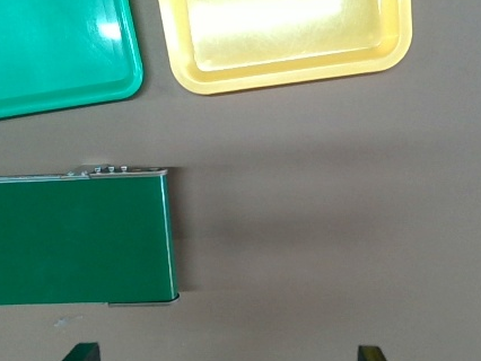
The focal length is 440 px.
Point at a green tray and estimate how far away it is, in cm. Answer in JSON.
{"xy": [15, 17], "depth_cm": 49.1}
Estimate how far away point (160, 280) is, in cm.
50.5
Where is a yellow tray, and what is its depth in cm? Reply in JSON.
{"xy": [268, 3], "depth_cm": 48.4}
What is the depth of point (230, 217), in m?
0.553
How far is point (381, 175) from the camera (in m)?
0.536
